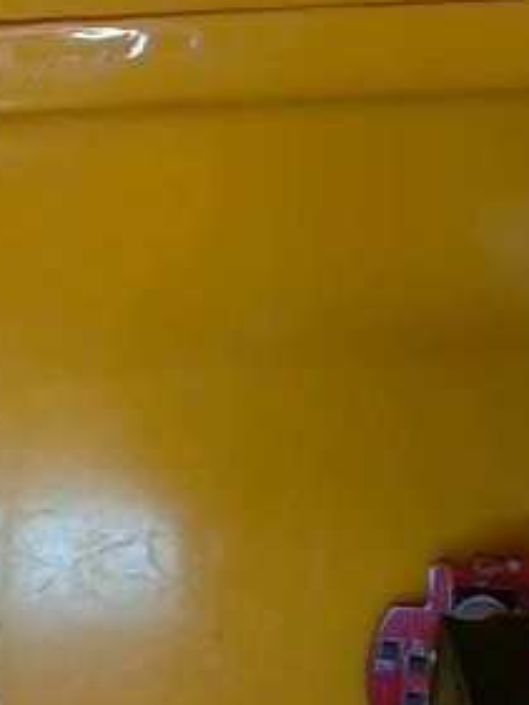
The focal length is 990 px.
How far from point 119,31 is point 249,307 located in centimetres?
10.5

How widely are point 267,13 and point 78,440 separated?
0.471 feet

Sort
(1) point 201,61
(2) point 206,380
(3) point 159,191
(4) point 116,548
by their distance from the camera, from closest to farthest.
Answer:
(1) point 201,61 → (3) point 159,191 → (2) point 206,380 → (4) point 116,548

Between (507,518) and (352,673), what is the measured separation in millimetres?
67

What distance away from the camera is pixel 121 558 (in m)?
0.28

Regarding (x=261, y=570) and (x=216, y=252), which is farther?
(x=261, y=570)

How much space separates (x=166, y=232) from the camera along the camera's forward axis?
0.24m

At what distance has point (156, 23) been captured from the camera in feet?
0.51

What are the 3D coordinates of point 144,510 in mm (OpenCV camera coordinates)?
(-33, 42, 278)

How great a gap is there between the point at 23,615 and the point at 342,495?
0.319ft

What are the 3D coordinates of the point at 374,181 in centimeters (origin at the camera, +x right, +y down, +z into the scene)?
(2.7, -4.1, 23.8)

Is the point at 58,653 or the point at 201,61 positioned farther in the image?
the point at 58,653

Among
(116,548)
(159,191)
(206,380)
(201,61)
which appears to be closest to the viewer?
(201,61)

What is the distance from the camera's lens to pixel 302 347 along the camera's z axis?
0.26 metres

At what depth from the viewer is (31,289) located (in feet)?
0.81

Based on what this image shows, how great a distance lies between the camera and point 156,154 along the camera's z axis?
0.23 metres

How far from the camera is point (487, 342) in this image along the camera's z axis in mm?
260

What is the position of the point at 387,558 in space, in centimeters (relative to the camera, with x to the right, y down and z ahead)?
(3.4, 5.6, 28.9)

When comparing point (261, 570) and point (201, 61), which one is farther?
point (261, 570)

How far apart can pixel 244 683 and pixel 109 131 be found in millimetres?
169

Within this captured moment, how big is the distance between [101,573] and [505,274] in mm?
138

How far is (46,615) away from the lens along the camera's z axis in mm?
293

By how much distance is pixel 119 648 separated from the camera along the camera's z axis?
299 mm
